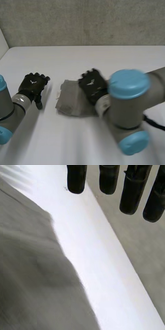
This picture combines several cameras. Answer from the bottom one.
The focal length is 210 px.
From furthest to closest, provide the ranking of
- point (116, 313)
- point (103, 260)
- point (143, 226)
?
point (143, 226) → point (103, 260) → point (116, 313)

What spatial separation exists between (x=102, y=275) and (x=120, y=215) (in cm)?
33.5

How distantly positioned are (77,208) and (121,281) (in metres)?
0.22

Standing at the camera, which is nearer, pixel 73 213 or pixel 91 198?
pixel 73 213

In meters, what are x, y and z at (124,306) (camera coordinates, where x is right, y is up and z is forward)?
(0.089, -0.128, 0.444)

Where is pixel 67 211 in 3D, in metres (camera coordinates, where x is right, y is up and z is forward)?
(-0.036, 0.083, 0.493)

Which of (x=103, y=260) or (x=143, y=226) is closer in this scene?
(x=103, y=260)

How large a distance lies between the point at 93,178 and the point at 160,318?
1.746ft

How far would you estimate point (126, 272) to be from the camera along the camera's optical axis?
0.59 meters

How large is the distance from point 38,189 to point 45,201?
3.0 cm

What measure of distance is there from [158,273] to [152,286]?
0.04m

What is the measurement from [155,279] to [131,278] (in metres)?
0.10

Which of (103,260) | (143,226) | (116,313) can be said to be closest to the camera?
(116,313)

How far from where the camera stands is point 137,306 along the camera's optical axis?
515 mm

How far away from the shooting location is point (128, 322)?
0.42 metres

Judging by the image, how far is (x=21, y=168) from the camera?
43.2 cm

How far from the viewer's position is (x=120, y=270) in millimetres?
557

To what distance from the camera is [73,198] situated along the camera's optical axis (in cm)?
58.0

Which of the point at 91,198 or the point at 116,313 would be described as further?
the point at 91,198

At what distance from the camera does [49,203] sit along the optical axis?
0.44 m

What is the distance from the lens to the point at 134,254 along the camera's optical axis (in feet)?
2.25

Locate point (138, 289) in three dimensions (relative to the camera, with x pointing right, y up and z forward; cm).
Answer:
(16.1, -12.1, 60.2)

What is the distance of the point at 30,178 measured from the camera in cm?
43.7
